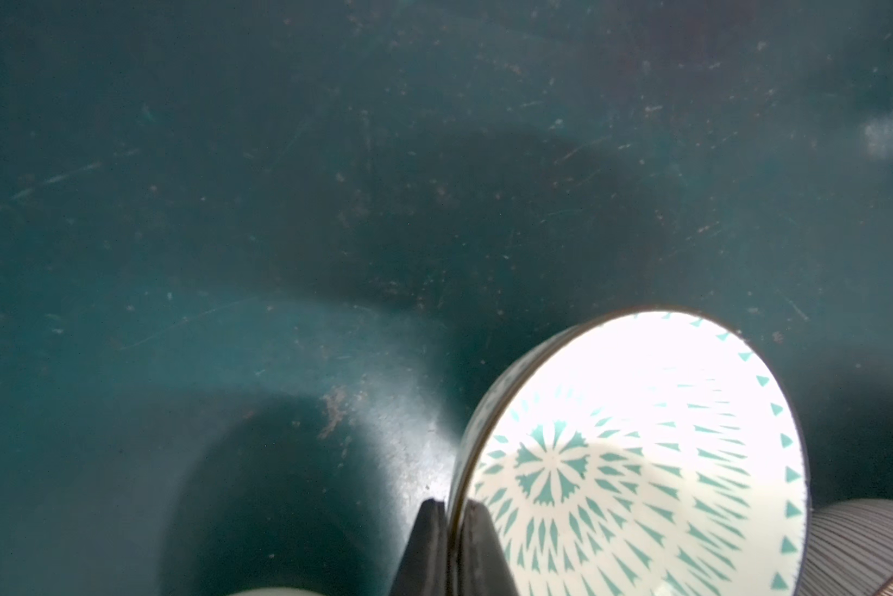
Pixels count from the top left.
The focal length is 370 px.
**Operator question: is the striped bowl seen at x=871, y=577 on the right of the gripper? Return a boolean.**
true

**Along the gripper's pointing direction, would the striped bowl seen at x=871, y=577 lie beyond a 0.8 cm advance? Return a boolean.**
true

